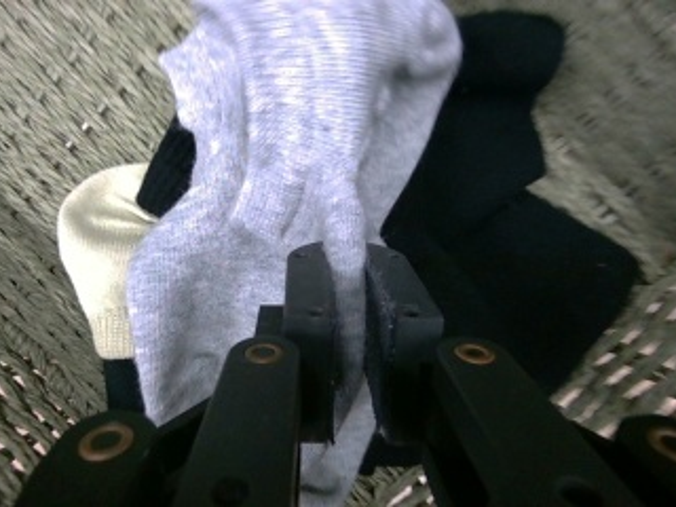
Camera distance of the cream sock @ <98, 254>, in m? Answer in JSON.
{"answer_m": 0.143}
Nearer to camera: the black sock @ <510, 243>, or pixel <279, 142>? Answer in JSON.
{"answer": "pixel <279, 142>"}
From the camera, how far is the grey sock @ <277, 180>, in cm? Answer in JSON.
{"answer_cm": 10.4}
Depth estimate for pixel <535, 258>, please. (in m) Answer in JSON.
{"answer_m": 0.157}
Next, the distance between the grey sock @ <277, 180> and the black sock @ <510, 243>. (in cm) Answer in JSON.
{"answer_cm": 9.0}
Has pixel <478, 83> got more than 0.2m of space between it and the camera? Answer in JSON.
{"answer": false}
